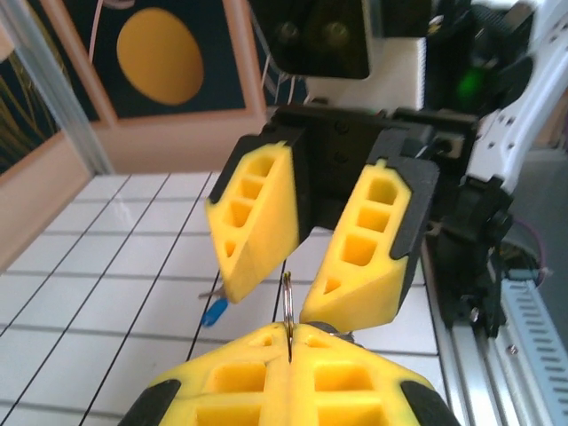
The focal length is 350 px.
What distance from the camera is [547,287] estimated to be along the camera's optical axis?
0.445 m

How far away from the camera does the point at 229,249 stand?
5.19 inches

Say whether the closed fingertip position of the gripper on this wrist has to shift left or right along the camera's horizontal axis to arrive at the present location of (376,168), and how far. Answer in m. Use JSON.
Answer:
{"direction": "right", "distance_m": 0.034}

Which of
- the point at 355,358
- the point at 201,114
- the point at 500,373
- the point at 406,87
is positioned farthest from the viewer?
the point at 201,114

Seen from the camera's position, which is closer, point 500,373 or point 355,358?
point 355,358

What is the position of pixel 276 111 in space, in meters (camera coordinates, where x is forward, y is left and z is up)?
(0.163, 0.003, 0.048)

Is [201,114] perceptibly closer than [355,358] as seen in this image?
No

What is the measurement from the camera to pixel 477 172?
38.3 centimetres

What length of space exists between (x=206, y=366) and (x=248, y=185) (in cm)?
8.5

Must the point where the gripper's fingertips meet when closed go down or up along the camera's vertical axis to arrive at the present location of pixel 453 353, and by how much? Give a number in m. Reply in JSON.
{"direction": "down", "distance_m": 0.126}

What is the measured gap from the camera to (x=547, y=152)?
0.659 meters

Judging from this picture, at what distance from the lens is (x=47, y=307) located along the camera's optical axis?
53.6 centimetres

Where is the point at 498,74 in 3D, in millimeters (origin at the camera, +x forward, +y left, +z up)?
(223, -139, 90)

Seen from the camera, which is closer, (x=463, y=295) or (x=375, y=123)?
(x=375, y=123)

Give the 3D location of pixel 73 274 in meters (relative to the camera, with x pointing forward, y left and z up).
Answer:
(0.583, 0.350, -0.100)

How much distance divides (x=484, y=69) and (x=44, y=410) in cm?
55.7

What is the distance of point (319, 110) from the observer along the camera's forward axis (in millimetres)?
157

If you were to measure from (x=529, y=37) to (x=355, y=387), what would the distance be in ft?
0.930

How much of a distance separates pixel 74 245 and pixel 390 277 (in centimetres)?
67.8

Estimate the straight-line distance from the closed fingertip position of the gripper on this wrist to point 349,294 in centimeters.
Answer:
2.8

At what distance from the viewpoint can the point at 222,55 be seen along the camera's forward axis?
0.674 m

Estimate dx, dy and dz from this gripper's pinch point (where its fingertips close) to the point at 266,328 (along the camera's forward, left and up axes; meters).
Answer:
(-0.007, 0.005, 0.006)

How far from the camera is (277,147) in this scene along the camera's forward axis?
148mm

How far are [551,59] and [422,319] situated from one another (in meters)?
0.314

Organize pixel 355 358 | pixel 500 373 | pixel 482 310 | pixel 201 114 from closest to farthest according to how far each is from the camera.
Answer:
pixel 355 358
pixel 500 373
pixel 482 310
pixel 201 114

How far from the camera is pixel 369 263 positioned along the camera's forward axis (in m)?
0.114

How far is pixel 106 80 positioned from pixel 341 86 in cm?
74.4
